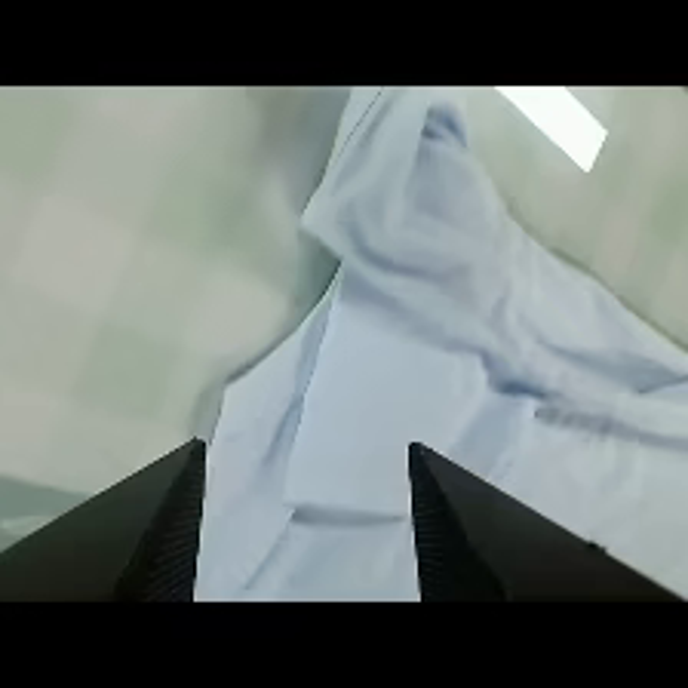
Q: quick check: the point at column 609, row 523 or the point at column 468, row 213 closer to cam?
A: the point at column 468, row 213
Q: I'd like the distance from the camera to the point at column 532, row 483.
A: approx. 47.1 centimeters
Q: Depth of the point at column 320, row 557 from the viewer?
A: approx. 39.0 centimeters
Q: Say the depth of the point at column 489, row 234.
A: approx. 40.4 centimeters
Q: Estimate the real-world distance between the point at column 247, row 437 and the point at column 532, row 483.
A: approx. 21.3 centimeters
